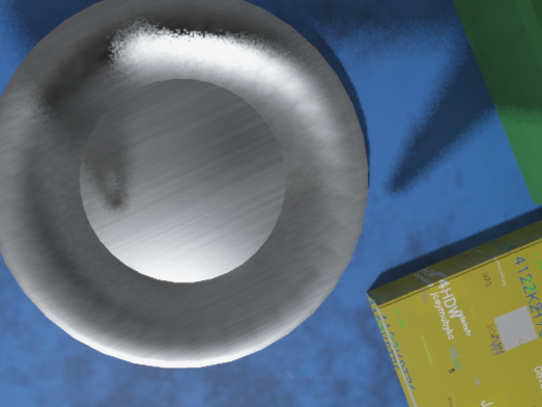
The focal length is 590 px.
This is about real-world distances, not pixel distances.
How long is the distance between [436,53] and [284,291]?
4.67 inches

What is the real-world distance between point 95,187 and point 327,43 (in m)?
0.112

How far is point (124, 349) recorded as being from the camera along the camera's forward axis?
23.6 centimetres

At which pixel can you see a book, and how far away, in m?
(537,338), 0.236 m

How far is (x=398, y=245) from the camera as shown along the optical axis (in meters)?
0.254

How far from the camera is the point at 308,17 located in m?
0.244

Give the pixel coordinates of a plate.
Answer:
(175,177)

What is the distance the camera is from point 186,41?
231mm

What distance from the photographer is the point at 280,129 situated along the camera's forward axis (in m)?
0.241

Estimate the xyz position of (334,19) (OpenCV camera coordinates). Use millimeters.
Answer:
(26, -76, 245)

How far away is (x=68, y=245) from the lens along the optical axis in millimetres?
237

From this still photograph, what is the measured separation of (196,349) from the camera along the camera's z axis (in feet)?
0.783

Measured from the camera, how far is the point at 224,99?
241 mm

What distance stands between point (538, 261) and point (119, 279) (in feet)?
0.555

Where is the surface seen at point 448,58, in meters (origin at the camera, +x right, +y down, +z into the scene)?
(0.075, -0.061, 0.249)
